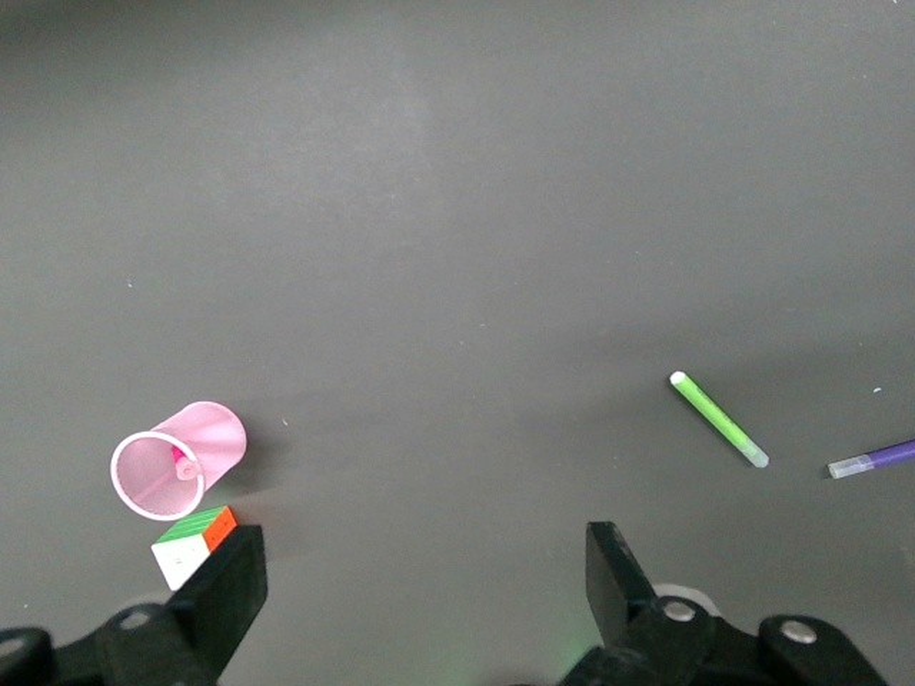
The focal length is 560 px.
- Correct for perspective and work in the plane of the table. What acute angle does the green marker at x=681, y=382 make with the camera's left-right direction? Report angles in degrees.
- ~43°
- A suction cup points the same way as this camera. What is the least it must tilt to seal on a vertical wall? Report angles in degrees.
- ~76°
